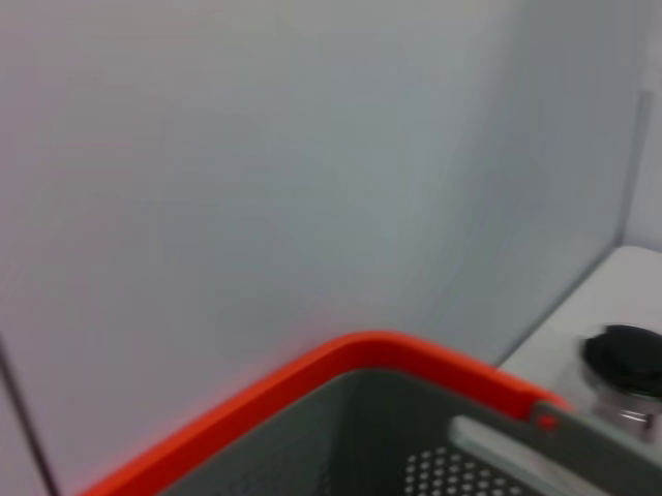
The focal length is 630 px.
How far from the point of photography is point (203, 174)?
1.041ft

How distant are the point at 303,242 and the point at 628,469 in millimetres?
213

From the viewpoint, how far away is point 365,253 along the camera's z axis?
0.442 m

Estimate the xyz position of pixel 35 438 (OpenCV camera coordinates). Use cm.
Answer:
(-13.2, 8.5, 29.1)

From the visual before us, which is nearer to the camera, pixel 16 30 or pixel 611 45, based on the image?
pixel 16 30

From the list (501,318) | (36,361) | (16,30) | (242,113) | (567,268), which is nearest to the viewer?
(16,30)

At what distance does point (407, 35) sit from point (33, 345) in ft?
0.944

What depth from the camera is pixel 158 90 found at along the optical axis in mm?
287

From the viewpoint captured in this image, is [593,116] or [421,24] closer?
[421,24]

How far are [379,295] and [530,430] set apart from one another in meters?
0.152

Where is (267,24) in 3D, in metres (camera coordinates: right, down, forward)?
(-0.029, -0.116, 0.323)

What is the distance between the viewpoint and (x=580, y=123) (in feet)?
2.145

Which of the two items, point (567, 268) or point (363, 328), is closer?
point (363, 328)

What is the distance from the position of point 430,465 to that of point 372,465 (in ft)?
0.146

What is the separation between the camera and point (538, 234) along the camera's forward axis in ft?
2.152

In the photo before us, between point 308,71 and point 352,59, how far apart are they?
0.123 feet

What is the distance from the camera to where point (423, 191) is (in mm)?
475

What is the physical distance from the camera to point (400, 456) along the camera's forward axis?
1.416 ft

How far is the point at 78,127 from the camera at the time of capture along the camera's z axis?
264 mm

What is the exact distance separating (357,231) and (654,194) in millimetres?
560

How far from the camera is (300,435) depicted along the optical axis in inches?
15.97

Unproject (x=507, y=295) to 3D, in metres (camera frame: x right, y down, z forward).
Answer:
(0.187, 0.044, 0.645)

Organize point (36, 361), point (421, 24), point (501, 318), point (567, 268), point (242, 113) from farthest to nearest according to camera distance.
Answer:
point (567, 268) → point (501, 318) → point (421, 24) → point (242, 113) → point (36, 361)
